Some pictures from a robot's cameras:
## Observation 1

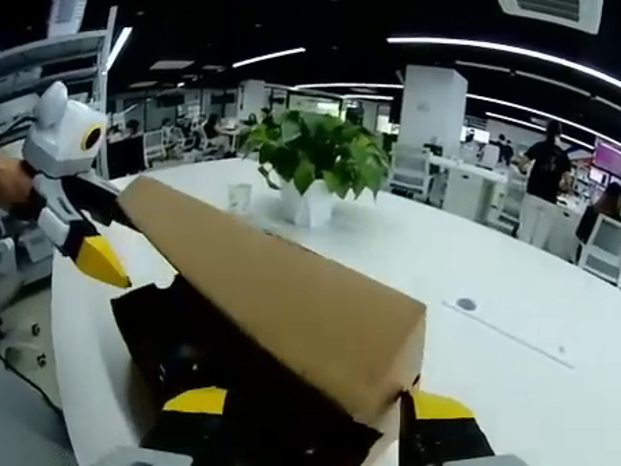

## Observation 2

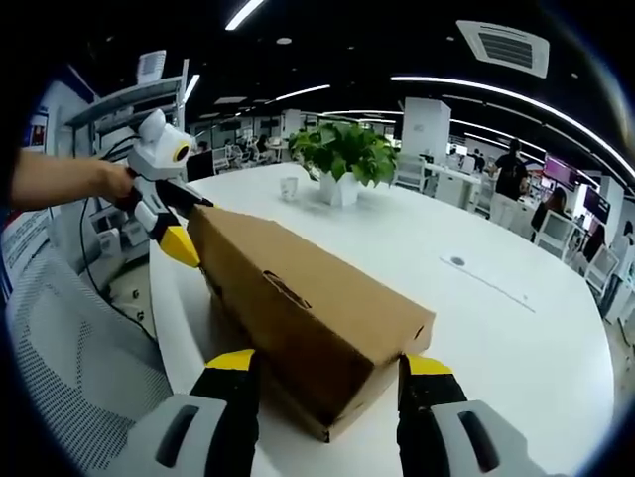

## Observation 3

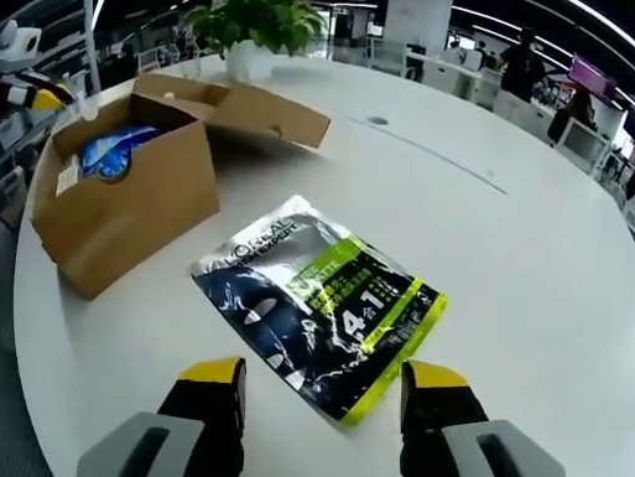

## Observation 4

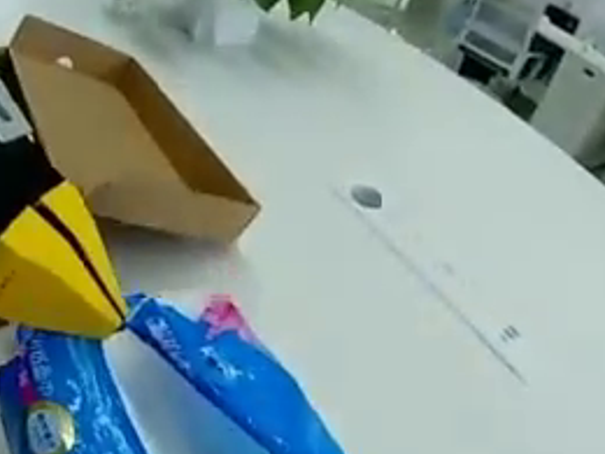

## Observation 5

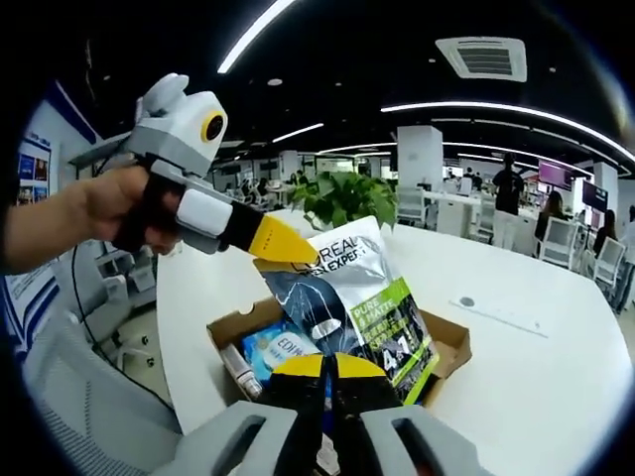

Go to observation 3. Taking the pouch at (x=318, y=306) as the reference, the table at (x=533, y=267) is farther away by 38 mm.
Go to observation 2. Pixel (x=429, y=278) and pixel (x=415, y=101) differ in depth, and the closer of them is pixel (x=429, y=278).
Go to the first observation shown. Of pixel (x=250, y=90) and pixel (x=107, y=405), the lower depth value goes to pixel (x=107, y=405).
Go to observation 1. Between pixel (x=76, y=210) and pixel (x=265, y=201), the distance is 764 mm.
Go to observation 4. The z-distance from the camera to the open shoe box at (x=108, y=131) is 422 mm.
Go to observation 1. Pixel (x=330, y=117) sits 628 mm from the camera.
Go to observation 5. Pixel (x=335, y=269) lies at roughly 145 mm from the camera.
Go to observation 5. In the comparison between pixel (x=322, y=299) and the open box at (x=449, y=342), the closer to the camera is pixel (x=322, y=299).
